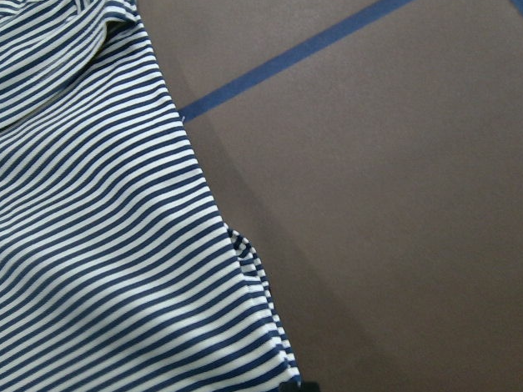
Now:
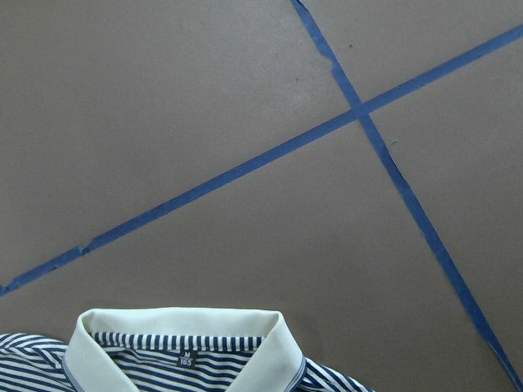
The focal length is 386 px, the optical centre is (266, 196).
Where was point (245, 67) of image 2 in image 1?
out of view
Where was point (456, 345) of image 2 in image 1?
out of view
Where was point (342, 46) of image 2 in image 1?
out of view
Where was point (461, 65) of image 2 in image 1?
out of view
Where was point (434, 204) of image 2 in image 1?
out of view
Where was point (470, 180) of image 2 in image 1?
out of view
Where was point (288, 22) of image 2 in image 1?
out of view
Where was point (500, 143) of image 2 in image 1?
out of view
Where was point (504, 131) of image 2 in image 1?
out of view
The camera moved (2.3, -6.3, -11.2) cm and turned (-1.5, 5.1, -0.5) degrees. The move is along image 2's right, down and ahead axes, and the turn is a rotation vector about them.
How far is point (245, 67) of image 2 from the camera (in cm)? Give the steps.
Same point in image 1: out of view, so can't triangulate
Estimated depth ≈ 34.9 cm
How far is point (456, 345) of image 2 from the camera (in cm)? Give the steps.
Same point in image 1: out of view, so can't triangulate
Estimated depth ≈ 28.4 cm
